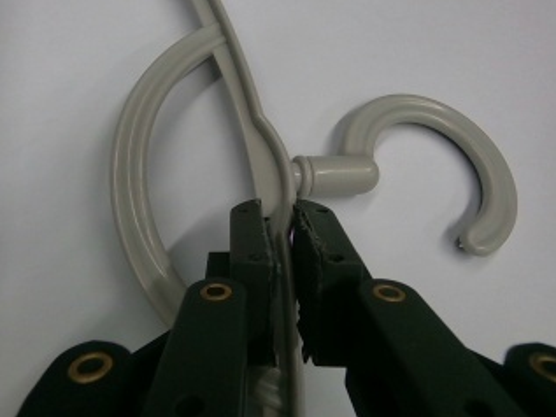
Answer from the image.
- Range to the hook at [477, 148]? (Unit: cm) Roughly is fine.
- 14 centimetres
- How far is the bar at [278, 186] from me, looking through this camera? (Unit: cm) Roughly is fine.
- 10 centimetres
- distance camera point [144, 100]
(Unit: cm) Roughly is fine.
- 11 centimetres
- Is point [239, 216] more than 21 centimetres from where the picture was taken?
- No
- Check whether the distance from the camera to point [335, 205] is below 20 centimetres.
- Yes
